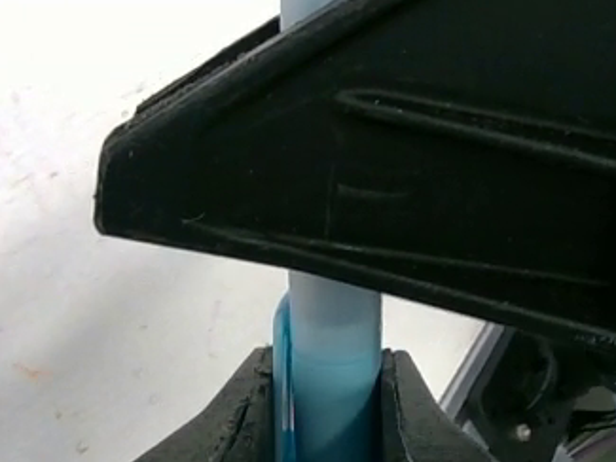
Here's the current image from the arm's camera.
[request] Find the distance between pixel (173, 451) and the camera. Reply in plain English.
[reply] Depth: 9.4 cm.
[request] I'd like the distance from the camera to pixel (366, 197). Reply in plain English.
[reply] The depth is 9.9 cm.
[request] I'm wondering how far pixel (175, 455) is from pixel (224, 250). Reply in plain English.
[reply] Somewhere around 2.7 cm.
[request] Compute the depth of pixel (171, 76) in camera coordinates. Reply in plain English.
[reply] About 34.2 cm.
